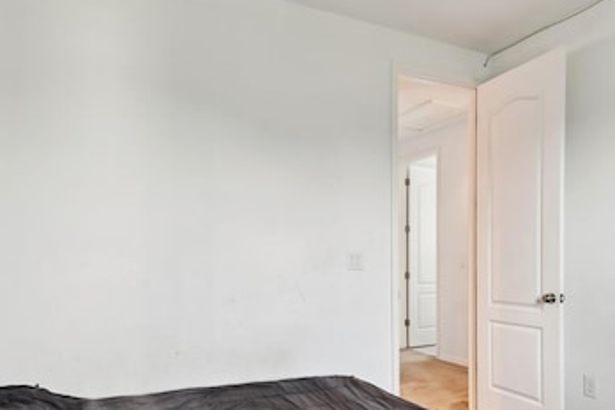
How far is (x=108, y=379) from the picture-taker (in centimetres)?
233

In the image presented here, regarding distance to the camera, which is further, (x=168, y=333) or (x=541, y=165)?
(x=541, y=165)

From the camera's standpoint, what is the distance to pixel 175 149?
2.63 m

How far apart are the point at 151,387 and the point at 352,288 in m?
1.33

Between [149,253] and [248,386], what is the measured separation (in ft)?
2.85

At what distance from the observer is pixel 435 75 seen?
346cm

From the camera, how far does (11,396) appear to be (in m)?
1.91

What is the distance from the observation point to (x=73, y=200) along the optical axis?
2396mm

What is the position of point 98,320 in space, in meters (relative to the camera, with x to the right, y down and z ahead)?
(-1.05, 0.60, 2.35)

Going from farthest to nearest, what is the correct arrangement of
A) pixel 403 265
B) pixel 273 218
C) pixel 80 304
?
pixel 403 265, pixel 273 218, pixel 80 304

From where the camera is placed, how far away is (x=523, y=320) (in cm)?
292

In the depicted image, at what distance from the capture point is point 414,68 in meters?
3.39

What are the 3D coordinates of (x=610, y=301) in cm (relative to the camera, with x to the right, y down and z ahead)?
(180, 58, 262)

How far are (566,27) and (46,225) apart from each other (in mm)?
3267

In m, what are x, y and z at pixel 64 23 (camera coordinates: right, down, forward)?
(-1.18, -0.86, 2.52)

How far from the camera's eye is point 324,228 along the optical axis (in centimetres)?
295

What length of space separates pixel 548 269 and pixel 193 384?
87.5 inches

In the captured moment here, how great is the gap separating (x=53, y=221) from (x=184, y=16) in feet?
4.29

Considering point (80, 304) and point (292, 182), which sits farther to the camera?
point (292, 182)

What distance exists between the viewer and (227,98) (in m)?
2.80

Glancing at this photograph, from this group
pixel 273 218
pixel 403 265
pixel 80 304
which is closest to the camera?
pixel 80 304

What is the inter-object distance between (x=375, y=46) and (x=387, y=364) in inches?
83.8
